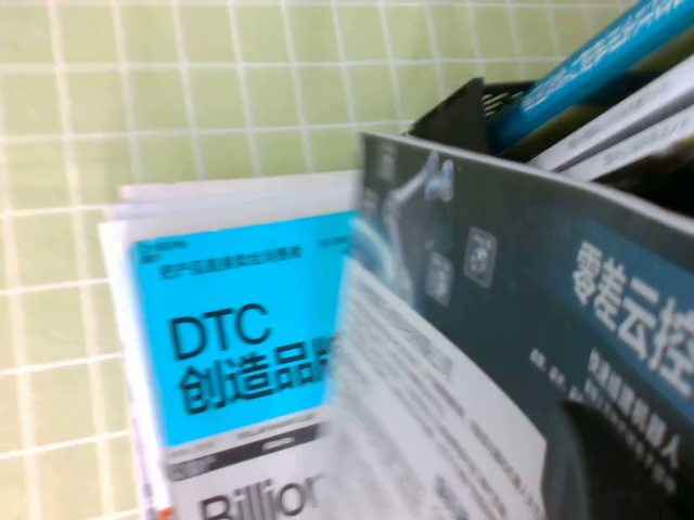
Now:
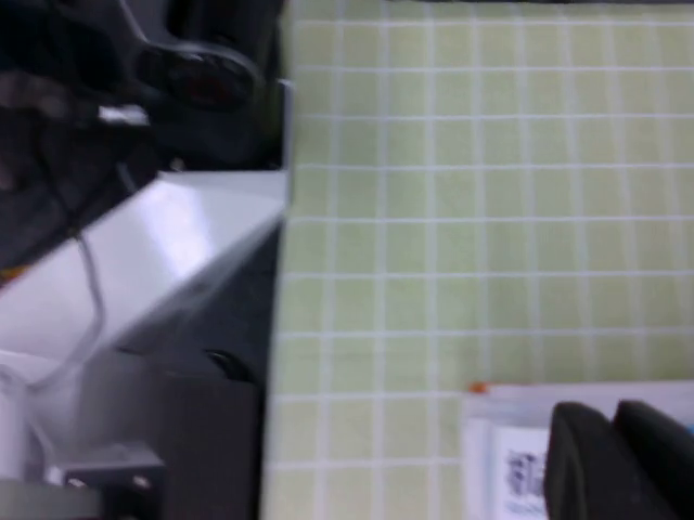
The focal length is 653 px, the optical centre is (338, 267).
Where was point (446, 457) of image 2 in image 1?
[95, 274]
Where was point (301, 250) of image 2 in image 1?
out of view
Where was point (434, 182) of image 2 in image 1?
out of view
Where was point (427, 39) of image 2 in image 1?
out of view
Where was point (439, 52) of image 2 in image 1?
out of view
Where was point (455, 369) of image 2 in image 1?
[101, 178]
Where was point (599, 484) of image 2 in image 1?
on the gripper
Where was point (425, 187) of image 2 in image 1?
out of view
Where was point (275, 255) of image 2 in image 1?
out of view
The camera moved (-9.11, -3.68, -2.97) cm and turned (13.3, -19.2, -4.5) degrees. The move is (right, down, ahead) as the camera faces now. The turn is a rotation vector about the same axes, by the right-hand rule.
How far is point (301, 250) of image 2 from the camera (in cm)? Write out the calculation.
Match in image 1: out of view, so can't triangulate
Depth by eye ≈ 51.7 cm
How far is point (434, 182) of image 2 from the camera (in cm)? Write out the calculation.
Match in image 1: out of view, so can't triangulate
Depth by eye ≈ 54.3 cm
